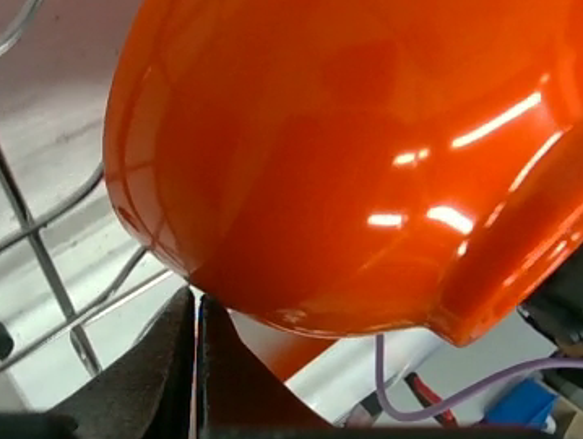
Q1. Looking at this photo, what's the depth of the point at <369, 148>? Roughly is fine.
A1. I'd say 9 cm.

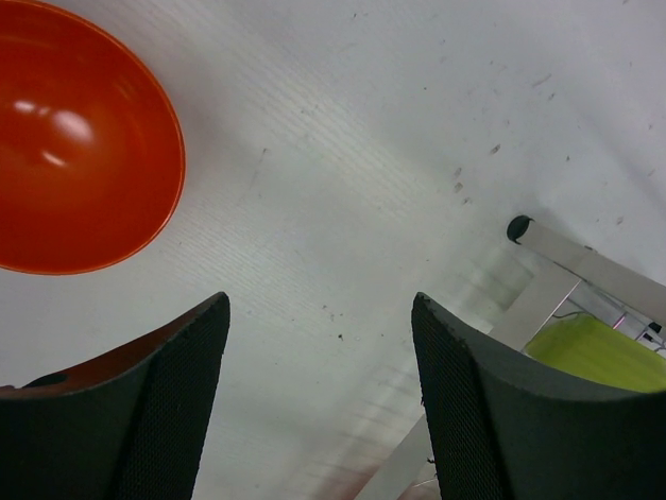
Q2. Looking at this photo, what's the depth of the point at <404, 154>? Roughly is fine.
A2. I'd say 28 cm.

